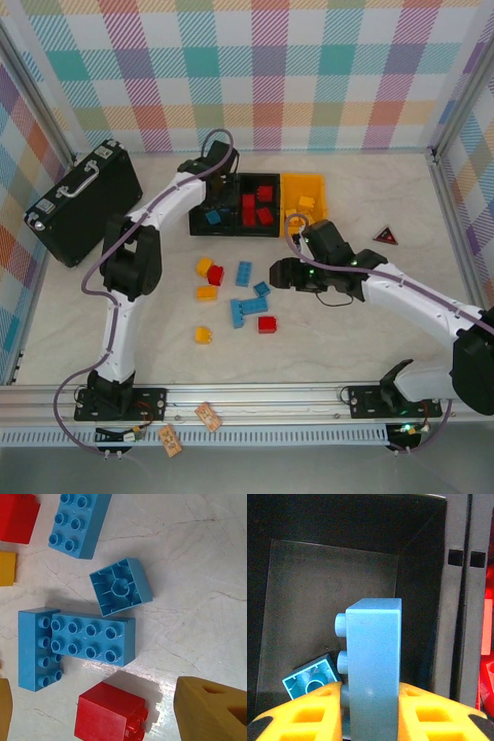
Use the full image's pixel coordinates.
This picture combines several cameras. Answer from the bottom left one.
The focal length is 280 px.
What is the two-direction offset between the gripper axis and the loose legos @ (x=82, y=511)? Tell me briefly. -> Just 0.6cm to the left and 3.1cm up.
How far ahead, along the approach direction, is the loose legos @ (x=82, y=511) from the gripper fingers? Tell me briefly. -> About 14.1cm.
